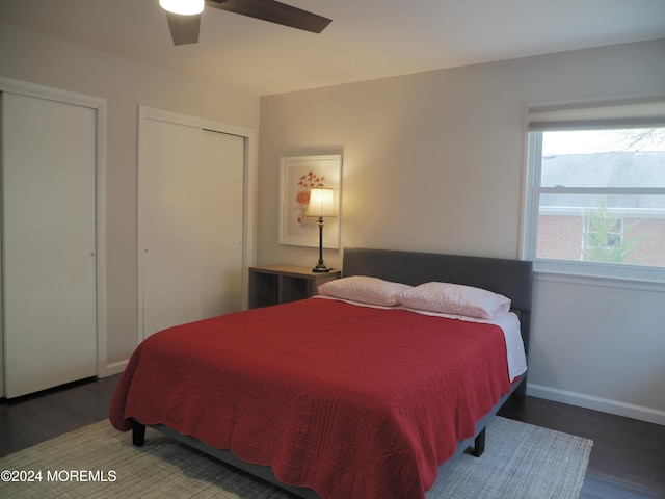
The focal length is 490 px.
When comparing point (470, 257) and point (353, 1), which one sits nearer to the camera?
point (353, 1)

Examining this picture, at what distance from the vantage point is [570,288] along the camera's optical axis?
10.8 ft

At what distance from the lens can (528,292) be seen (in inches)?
133

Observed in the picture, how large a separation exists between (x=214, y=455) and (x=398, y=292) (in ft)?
5.59

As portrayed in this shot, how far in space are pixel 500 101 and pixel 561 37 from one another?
60cm

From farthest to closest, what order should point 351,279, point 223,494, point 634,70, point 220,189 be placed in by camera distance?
point 220,189
point 351,279
point 634,70
point 223,494

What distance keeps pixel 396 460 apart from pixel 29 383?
2.73 m

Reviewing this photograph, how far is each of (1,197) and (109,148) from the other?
2.64 feet

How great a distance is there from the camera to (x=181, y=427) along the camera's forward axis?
232 centimetres

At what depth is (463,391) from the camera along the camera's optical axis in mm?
2236

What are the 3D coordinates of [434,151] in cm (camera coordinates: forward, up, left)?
(381, 77, -80)

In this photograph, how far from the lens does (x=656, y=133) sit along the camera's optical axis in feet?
10.1

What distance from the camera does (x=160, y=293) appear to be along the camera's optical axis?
13.3ft

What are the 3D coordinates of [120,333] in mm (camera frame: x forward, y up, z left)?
(3773, -649, 1648)

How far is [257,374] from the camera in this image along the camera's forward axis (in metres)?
2.11

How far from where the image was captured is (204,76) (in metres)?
4.12

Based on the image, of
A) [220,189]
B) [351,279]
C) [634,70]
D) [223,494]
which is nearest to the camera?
[223,494]

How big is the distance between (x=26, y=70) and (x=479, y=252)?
3.32 metres

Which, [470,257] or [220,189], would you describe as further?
[220,189]

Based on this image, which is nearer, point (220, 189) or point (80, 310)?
point (80, 310)

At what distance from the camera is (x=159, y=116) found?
3906 millimetres

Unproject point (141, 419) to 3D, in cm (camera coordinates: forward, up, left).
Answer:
(249, -87, 98)

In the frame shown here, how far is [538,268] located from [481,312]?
29.9 inches
